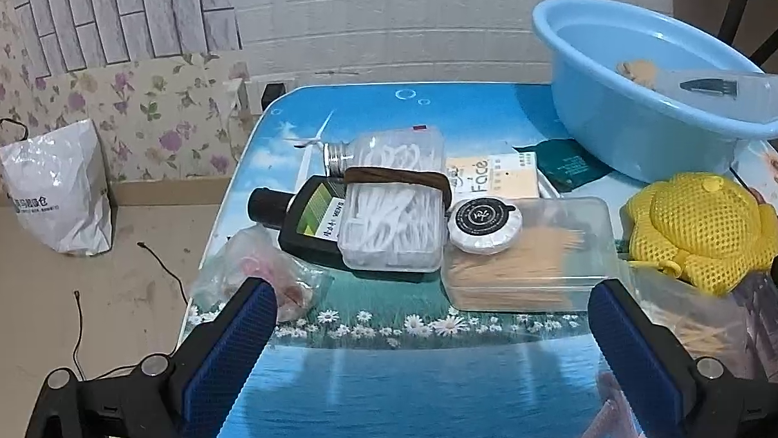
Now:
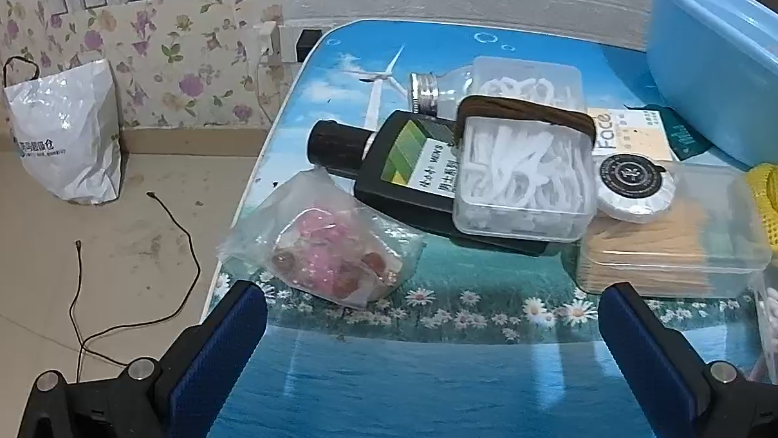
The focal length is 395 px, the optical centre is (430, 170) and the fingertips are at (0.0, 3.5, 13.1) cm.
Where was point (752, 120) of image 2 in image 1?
[644, 144]
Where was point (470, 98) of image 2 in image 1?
[350, 169]
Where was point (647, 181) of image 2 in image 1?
[494, 220]
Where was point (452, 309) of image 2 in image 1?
[350, 325]
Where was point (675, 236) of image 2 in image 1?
[535, 261]
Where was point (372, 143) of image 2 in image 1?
[292, 204]
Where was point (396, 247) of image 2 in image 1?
[308, 281]
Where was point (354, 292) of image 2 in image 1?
[280, 314]
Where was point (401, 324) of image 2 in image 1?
[313, 336]
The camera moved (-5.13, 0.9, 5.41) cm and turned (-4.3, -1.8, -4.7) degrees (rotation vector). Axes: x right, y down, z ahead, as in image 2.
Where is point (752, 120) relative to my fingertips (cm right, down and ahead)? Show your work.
In image 1: (644, 144)
Lens distortion: too large to triangulate
Depth by eye ≈ 19.7 cm
Right of the camera ≈ 21.4 cm
Down from the camera ≈ -3.3 cm
From the fingertips = (right, down, depth) - fingertips = (21.4, -3.3, 19.7) - (0.0, 3.5, 13.1) = (21.4, -6.8, 6.6) cm
Between the fingers? no
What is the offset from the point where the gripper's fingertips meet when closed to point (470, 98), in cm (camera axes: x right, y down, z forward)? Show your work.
In image 1: (350, 169)
Lens distortion: small
With the camera's turn undone = (350, 169) rotated by (4.3, 1.8, 4.7) degrees = (364, 133)
Disparity in x = 364 - 470 = -106 px
Pixels from centre = 364 - 430 = -66 px
Depth = (focal length · move right - pixels from centre · move ahead) / disparity = (395 · (-5.13) - (-66) · 5.41) / (-106) = (-2026.35 - (-357.06)) / (-106) = -1669.29 / (-106) = 15.7 cm
Right of the camera = (x - centre x) · depth / focal length = (470 - 430) · 15.7 / 395 = 1.6 cm
Down from the camera = (y - centre y) · depth / focal length = (98 - 170) · 15.7 / 395 = -2.9 cm
From the fingertips = (right, down, depth) - fingertips = (1.6, -2.9, 15.7) - (0.0, 3.5, 13.1) = (1.6, -6.4, 2.6) cm
Between the fingers? no
